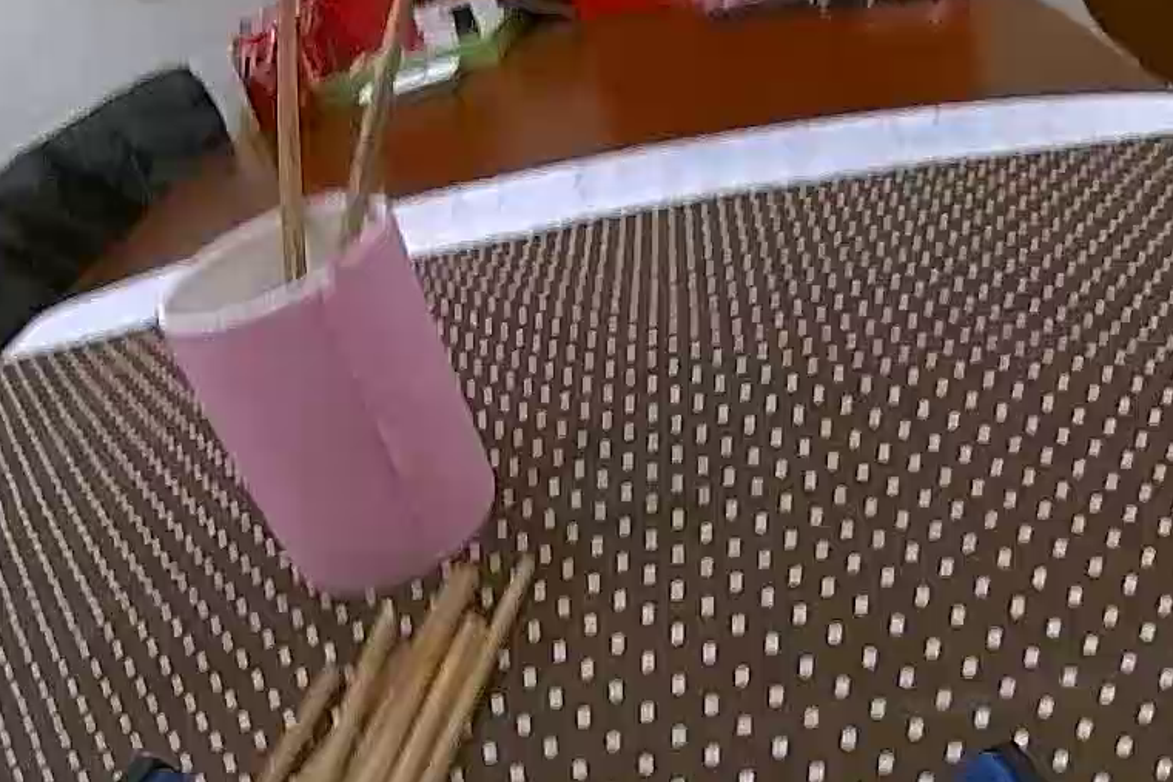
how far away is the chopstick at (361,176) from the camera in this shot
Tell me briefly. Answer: The camera sees the chopstick at (361,176) at a depth of 11.3 inches.
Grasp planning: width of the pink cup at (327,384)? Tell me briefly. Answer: The physical width of the pink cup at (327,384) comes out to 3.0 inches.
